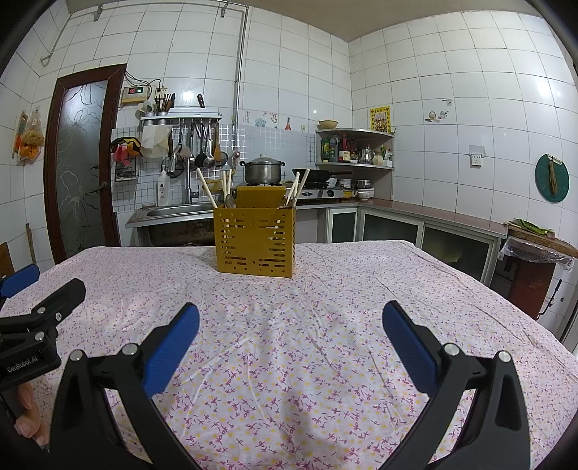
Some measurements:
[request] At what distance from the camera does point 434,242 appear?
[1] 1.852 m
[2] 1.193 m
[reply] [2] 1.193 m
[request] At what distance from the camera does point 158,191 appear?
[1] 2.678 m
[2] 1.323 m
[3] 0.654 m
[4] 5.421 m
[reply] [2] 1.323 m
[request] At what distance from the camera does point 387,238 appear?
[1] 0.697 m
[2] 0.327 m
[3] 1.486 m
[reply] [3] 1.486 m
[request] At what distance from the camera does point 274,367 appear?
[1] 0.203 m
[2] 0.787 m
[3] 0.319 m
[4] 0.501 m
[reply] [1] 0.203 m
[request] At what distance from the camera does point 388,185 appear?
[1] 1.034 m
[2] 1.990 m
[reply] [2] 1.990 m
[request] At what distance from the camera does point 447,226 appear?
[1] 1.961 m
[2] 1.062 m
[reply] [2] 1.062 m
